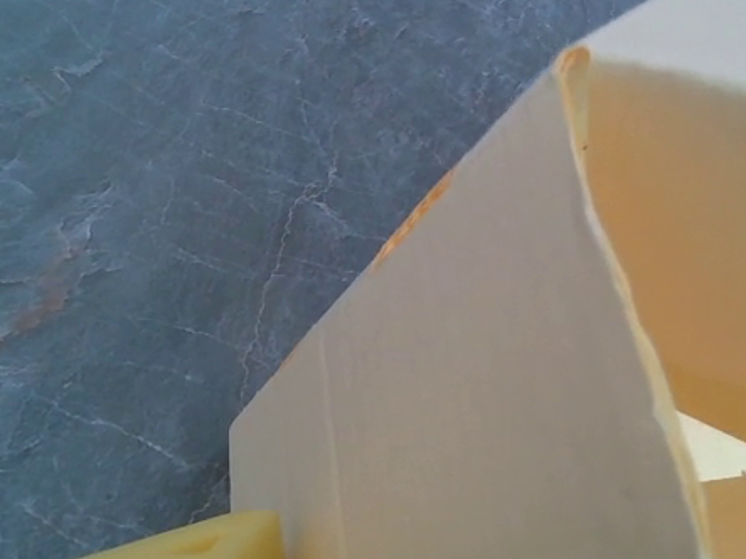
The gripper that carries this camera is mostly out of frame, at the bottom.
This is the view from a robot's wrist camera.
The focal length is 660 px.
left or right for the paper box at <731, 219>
right
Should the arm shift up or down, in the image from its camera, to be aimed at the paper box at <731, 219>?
up
